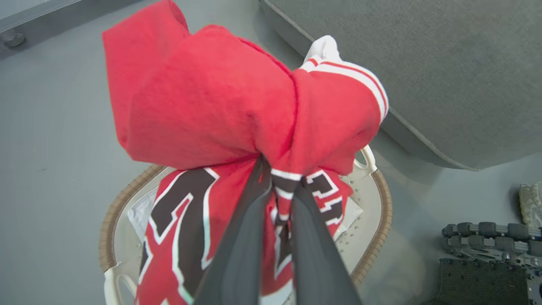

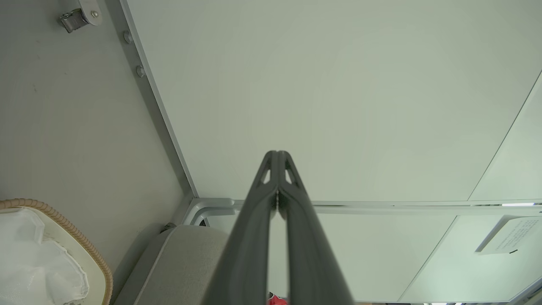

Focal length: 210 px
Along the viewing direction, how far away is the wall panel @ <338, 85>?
Close to 56.8 centimeters.
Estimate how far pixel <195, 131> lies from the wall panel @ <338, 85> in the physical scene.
Somewhere around 47.3 centimeters.
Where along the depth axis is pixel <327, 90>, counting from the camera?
It's roughly 58.1 centimeters from the lens.
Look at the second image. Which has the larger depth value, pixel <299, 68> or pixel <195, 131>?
That would be pixel <195, 131>.
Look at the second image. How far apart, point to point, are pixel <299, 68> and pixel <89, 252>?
About 58.8 centimeters, straight-line.
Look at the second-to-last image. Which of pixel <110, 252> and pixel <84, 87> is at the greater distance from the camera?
The more distant is pixel <84, 87>.
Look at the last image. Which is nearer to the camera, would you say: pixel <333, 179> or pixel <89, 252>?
That's pixel <89, 252>.
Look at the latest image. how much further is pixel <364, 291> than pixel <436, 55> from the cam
75.0 centimeters, approximately.
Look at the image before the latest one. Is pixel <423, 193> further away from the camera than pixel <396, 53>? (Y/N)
Y
